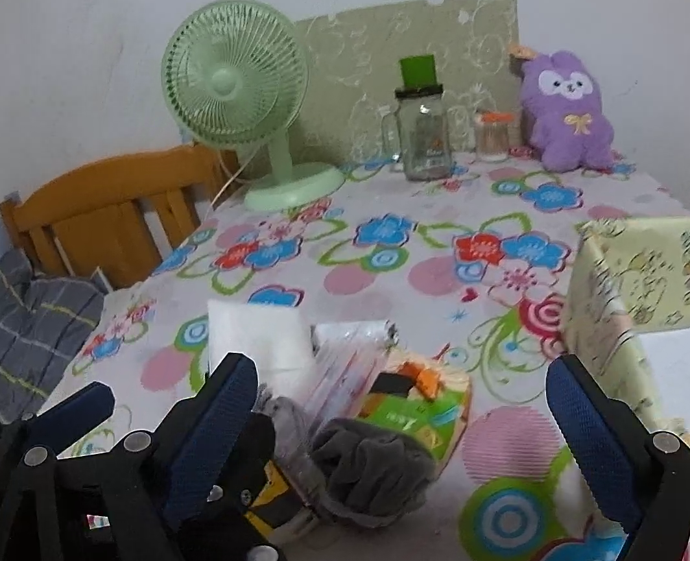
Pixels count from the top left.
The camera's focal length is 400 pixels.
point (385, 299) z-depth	0.36 m
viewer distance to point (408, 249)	0.42 m
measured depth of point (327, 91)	0.66 m
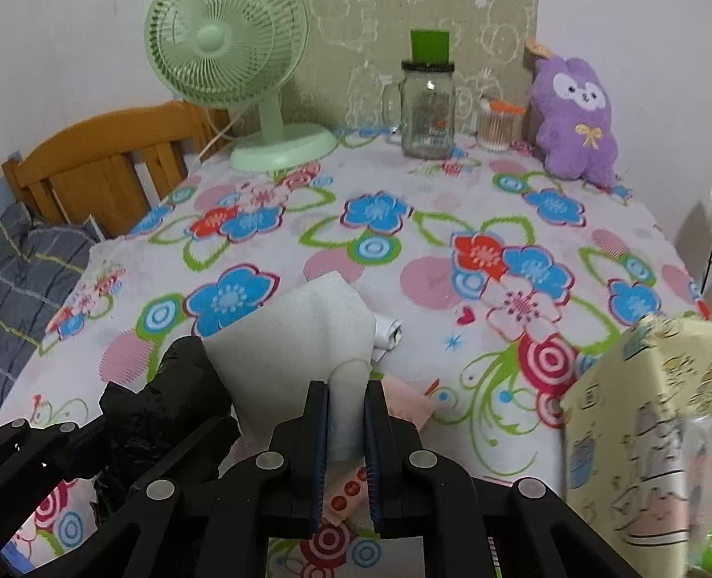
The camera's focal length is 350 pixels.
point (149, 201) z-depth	0.77 m
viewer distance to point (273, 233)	0.35 m
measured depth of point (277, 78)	0.37 m
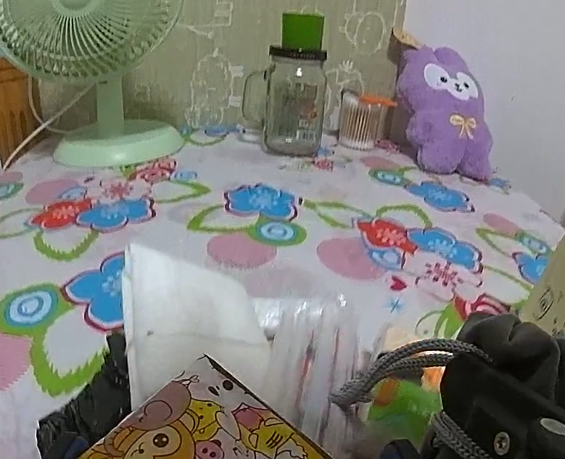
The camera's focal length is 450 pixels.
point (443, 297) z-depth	0.31 m
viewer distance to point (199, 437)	0.10 m
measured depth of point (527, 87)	0.70 m
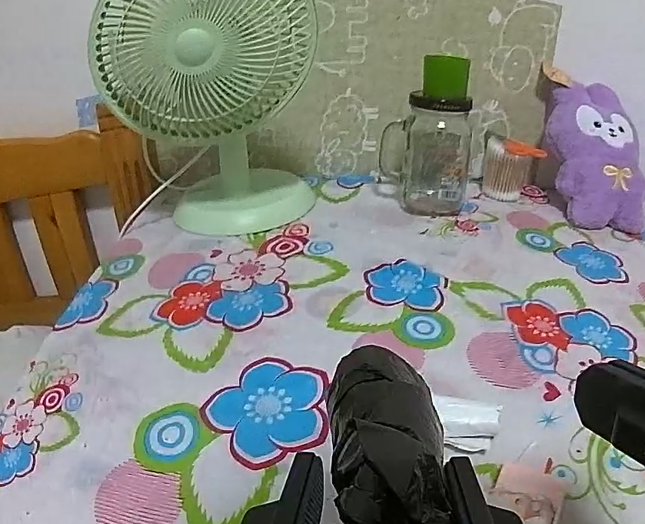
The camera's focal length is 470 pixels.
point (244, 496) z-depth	0.24 m
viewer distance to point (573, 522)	0.20 m
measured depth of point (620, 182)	0.51 m
